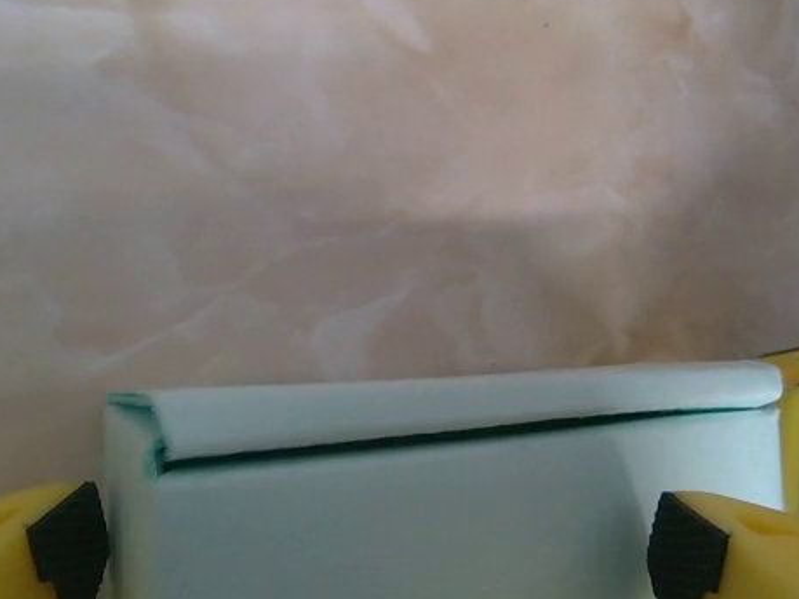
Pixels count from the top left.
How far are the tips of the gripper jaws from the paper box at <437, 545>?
1.4 cm
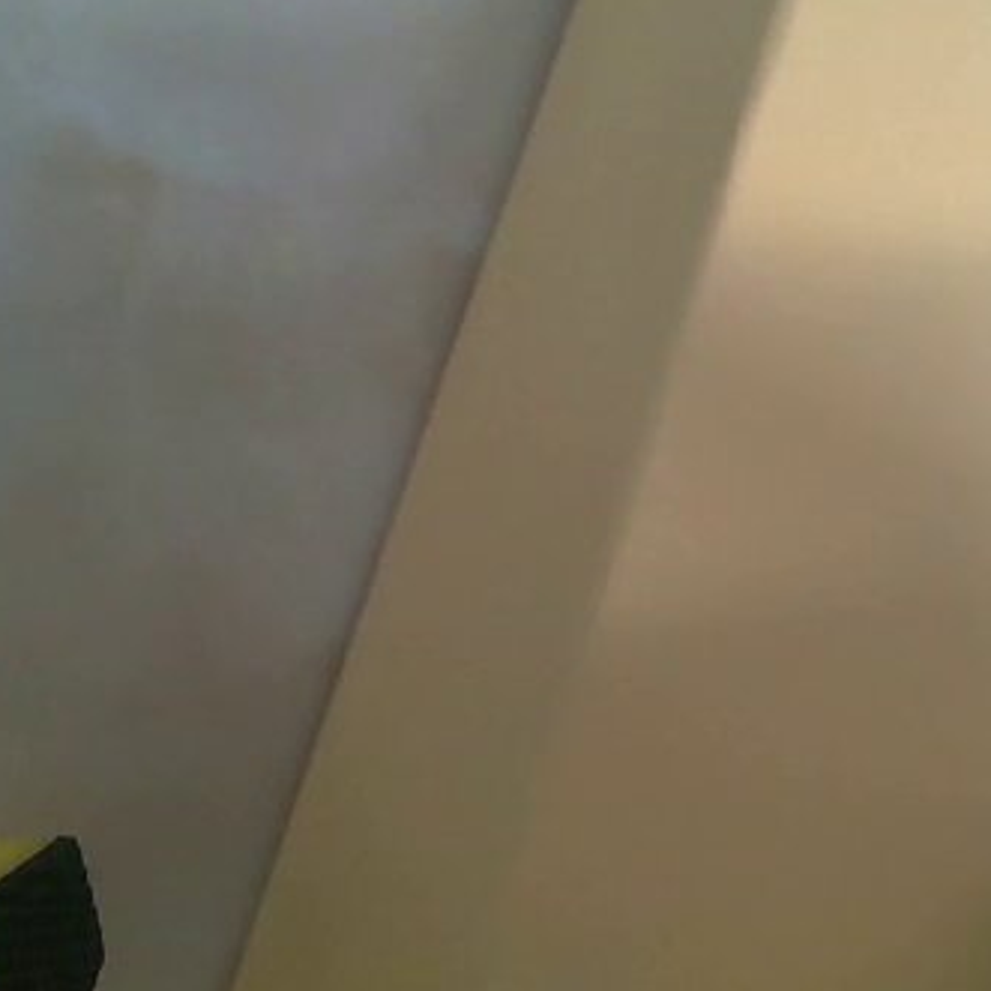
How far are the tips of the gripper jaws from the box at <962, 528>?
4.0 cm
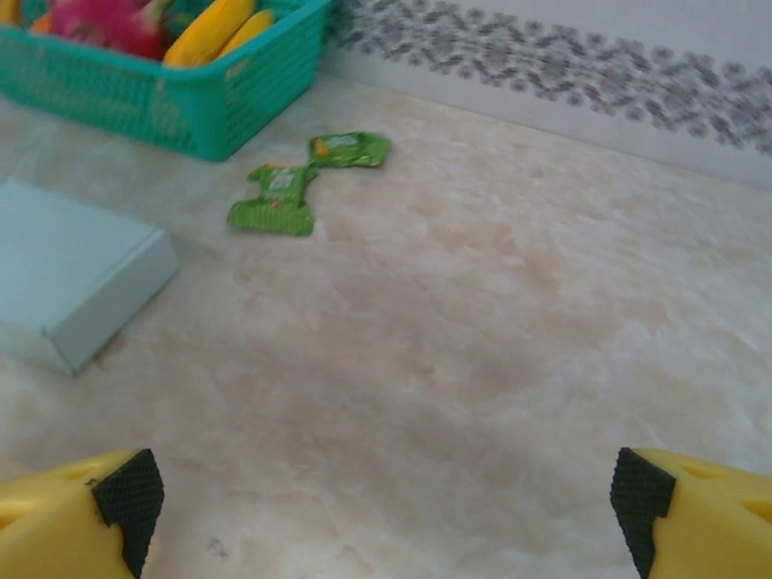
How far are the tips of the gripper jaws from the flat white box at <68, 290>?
28.0 cm
